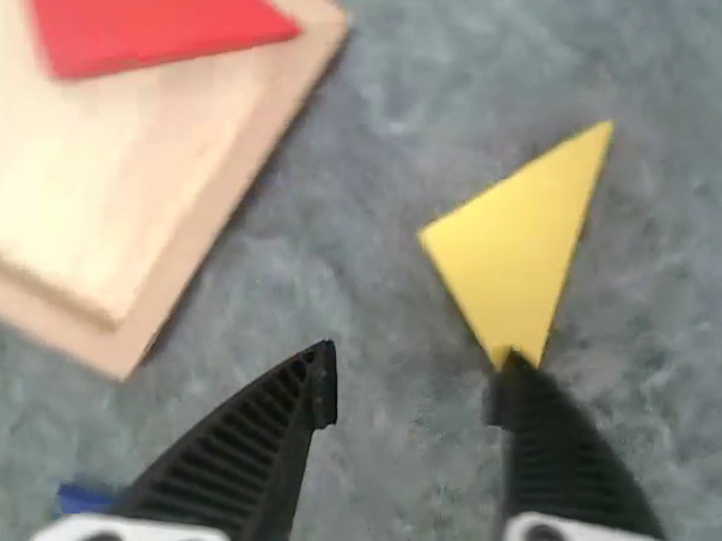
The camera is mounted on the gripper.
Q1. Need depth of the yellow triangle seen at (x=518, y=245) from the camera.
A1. About 6.8 inches

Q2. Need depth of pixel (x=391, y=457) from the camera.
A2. About 7.3 inches

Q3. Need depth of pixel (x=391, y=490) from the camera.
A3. About 7.3 inches

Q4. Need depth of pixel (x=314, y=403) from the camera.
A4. About 4.7 inches

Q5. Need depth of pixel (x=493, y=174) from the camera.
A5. About 6.9 inches

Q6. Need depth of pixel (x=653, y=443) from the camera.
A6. About 7.7 inches

